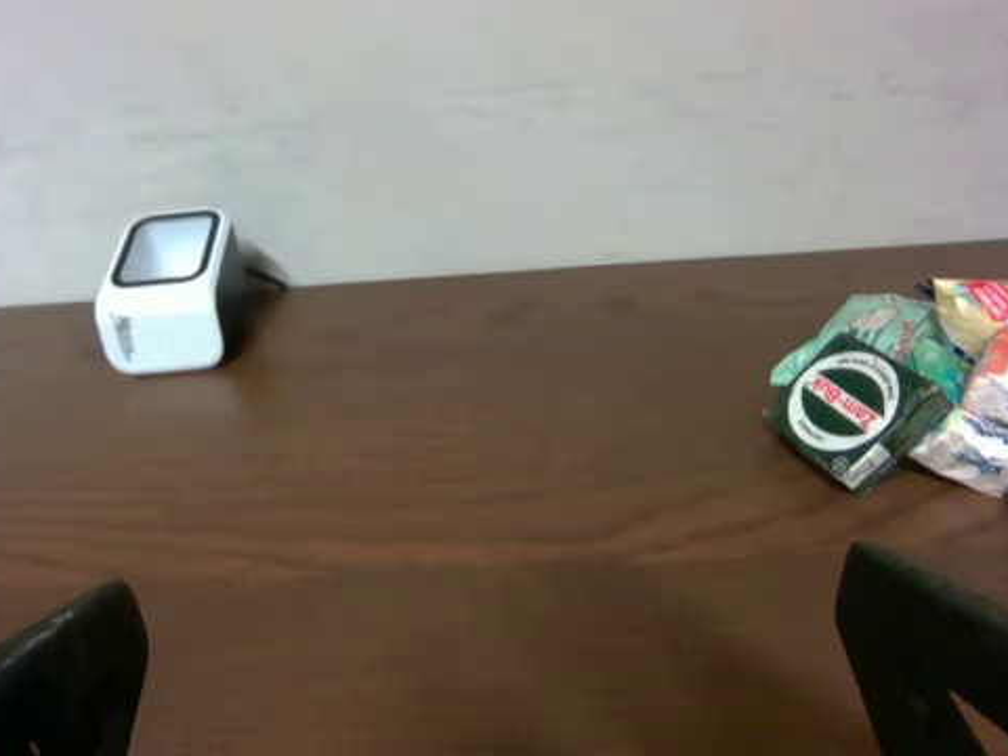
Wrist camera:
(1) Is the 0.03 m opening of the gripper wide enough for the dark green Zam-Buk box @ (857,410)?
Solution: no
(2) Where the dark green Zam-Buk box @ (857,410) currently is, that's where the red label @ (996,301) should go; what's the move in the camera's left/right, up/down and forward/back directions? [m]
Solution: 0.095 m left, then 0.058 m down, then 0.032 m back
